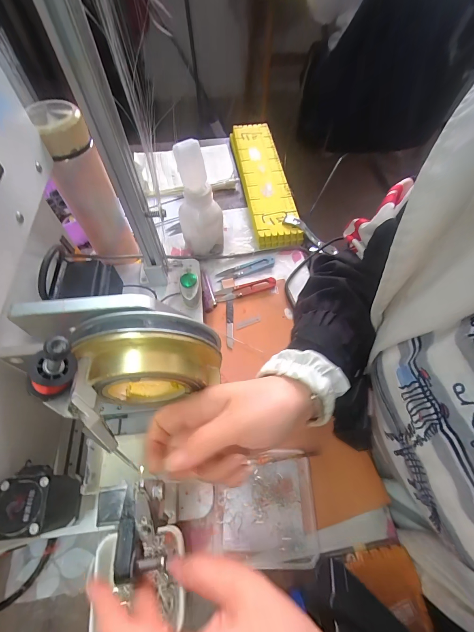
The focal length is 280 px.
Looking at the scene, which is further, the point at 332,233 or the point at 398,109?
the point at 332,233

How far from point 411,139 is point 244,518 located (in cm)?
148.3

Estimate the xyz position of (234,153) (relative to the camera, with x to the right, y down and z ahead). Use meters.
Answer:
(-0.005, -0.347, 0.605)

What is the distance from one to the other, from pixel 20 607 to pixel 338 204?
1.715 m

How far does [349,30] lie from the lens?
848mm

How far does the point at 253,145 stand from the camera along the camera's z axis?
2.013 feet

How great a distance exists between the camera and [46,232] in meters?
0.351

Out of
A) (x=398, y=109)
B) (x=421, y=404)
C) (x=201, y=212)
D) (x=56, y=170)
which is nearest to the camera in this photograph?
(x=421, y=404)

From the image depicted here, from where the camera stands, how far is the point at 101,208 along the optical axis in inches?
15.11

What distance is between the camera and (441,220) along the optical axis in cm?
18.4

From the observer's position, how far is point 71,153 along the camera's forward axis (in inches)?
12.14

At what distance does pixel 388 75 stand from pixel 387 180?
0.679m

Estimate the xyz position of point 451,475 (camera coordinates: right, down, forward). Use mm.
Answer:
(152, 112, 200)

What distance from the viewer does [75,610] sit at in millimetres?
272

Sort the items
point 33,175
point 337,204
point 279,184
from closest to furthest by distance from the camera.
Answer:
point 33,175 → point 279,184 → point 337,204

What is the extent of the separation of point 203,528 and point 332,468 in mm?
155

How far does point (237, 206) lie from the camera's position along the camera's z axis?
1.828 feet

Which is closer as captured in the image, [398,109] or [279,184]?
[279,184]

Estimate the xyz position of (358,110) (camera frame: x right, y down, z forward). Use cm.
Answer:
(43.7, -74.1, 102.1)

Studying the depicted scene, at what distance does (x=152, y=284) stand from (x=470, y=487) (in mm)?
410

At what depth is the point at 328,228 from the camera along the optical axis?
65.83 inches

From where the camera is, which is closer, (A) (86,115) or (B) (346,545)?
(A) (86,115)

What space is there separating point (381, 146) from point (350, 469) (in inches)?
51.23
